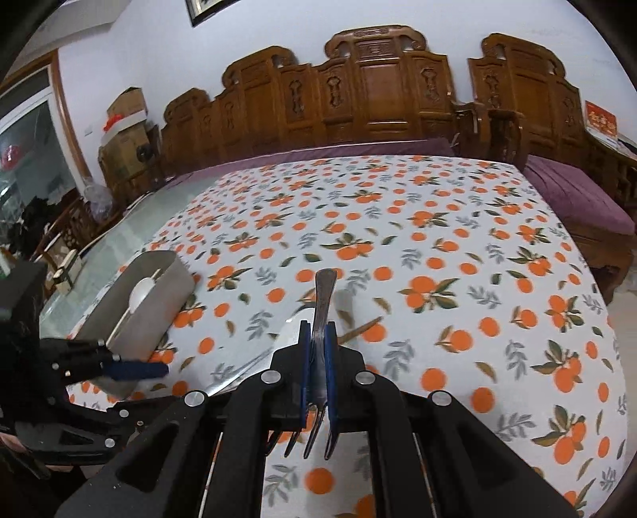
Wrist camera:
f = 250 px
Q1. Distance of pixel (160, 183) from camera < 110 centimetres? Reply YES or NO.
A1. NO

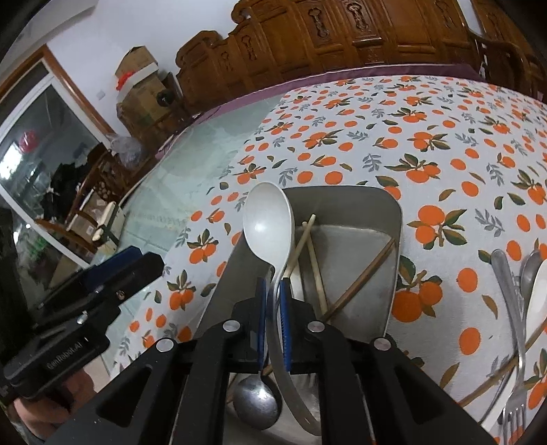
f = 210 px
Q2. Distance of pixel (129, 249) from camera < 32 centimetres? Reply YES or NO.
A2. YES

